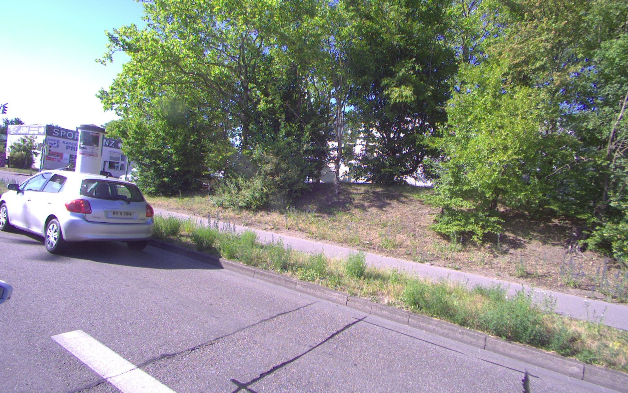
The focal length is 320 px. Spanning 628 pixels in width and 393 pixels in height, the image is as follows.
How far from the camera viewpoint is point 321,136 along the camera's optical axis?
19.5 metres

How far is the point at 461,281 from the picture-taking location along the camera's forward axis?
6903 mm

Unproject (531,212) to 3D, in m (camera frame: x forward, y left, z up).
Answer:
(10.98, -7.33, -0.25)

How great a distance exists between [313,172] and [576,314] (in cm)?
1204

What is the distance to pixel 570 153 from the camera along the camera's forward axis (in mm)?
8753

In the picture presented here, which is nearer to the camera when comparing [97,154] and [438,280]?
[438,280]

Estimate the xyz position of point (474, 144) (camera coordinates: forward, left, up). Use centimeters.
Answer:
(913, -451, 164)

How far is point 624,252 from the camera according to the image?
7.28m

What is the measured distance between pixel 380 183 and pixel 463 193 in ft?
19.2

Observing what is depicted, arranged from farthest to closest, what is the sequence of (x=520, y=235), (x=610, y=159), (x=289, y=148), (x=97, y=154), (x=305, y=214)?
(x=97, y=154) → (x=289, y=148) → (x=305, y=214) → (x=520, y=235) → (x=610, y=159)

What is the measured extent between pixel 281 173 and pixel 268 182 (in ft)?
2.23

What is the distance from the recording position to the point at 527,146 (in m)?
8.62

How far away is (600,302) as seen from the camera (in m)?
6.58

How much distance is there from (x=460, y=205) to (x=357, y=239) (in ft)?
10.5

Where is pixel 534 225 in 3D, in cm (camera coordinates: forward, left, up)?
(1024, -696, -61)

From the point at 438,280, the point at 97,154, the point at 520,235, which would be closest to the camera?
the point at 438,280

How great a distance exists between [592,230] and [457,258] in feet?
14.5

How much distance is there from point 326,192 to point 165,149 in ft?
30.8

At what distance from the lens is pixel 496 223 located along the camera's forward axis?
9314mm

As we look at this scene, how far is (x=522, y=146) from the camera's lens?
880 centimetres

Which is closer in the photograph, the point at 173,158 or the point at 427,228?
the point at 427,228

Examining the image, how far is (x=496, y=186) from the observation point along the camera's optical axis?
9.96m
